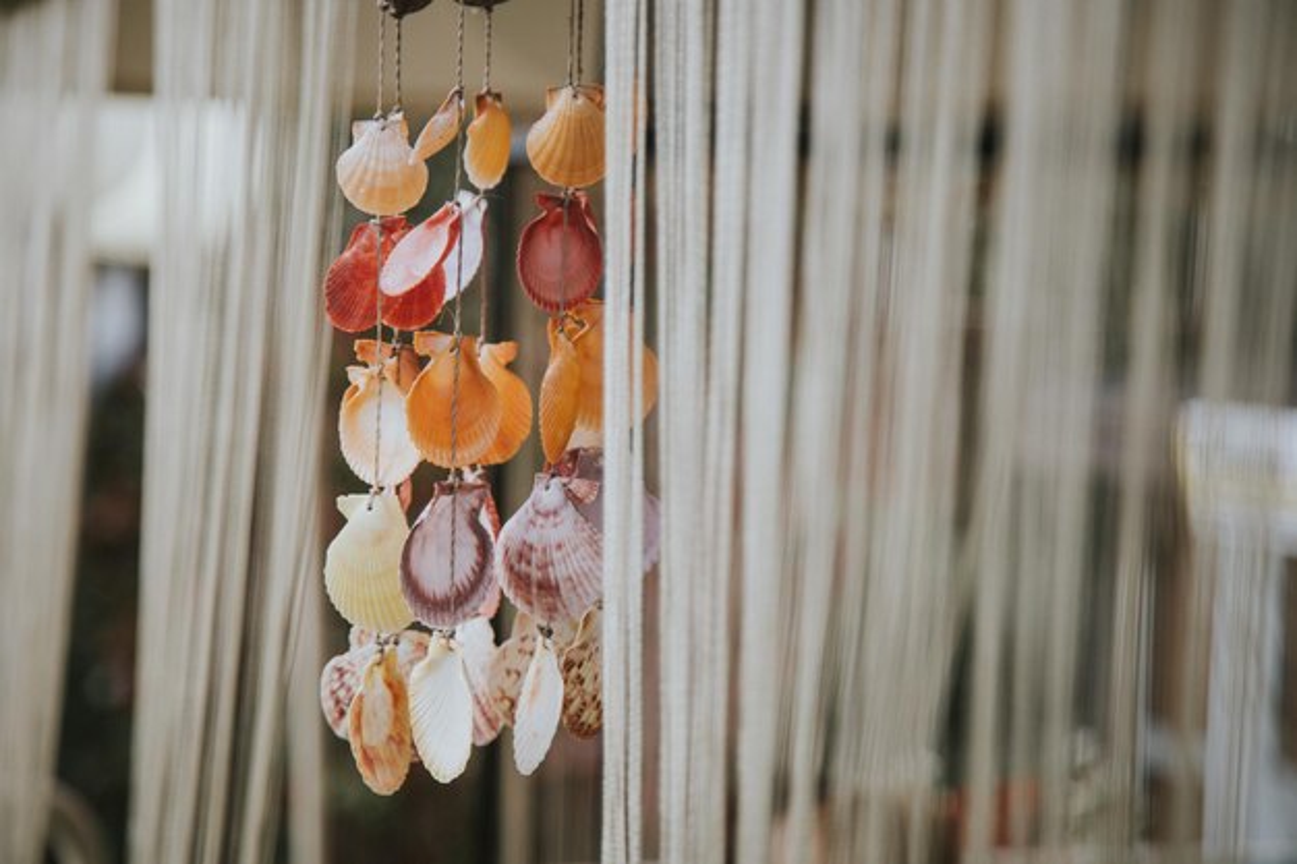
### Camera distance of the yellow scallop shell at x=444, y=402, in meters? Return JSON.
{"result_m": 0.63}

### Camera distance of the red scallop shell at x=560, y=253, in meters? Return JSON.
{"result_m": 0.66}

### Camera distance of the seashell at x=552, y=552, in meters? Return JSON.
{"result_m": 0.64}

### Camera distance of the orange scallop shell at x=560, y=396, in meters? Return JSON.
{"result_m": 0.65}

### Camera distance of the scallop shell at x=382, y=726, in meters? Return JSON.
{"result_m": 0.65}

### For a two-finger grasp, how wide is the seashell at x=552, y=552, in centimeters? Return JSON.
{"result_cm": 5}

